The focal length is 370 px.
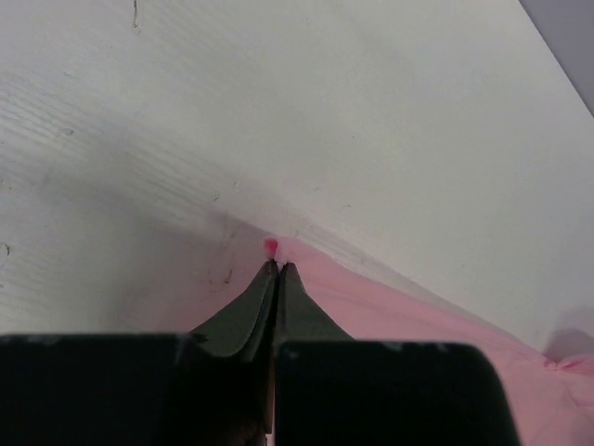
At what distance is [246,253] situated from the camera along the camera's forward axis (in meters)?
0.20

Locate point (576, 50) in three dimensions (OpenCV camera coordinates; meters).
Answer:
(0.236, -0.148, 0.303)

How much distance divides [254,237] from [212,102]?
7.3cm

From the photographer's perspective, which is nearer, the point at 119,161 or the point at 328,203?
the point at 119,161

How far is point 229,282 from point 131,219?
60 mm

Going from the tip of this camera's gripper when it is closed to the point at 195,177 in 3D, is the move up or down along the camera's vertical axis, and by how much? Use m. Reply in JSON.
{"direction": "up", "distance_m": 0.041}

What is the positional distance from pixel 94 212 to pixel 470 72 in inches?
10.34

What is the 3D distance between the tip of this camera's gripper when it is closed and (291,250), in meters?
0.06

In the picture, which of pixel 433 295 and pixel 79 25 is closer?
pixel 79 25

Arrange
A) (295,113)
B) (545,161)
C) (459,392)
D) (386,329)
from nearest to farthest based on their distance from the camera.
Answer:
1. (459,392)
2. (295,113)
3. (386,329)
4. (545,161)

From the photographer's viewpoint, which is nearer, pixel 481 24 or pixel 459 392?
pixel 459 392

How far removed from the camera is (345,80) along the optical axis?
21.5 centimetres

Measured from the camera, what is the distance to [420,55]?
0.786 ft

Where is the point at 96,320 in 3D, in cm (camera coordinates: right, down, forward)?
(-9.2, 4.3, 16.8)

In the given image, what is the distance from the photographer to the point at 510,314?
0.33 m

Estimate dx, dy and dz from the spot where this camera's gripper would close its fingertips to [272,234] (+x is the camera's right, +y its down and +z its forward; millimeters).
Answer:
(-8, -13, 56)

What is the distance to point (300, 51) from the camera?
0.651ft

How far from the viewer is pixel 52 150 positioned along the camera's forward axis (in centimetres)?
15.1

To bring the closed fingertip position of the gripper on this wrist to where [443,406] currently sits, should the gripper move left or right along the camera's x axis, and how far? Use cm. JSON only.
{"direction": "right", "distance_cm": 1.7}

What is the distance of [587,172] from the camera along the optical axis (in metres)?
0.36

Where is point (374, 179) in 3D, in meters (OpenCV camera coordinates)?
(0.051, -0.030, 0.235)

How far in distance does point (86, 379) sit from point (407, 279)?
0.25m

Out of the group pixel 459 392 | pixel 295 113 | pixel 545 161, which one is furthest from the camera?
pixel 545 161

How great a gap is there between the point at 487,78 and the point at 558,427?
0.35m

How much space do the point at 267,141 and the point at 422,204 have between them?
12.6 cm

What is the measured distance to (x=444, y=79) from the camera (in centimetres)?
25.3

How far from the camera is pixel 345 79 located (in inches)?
8.45
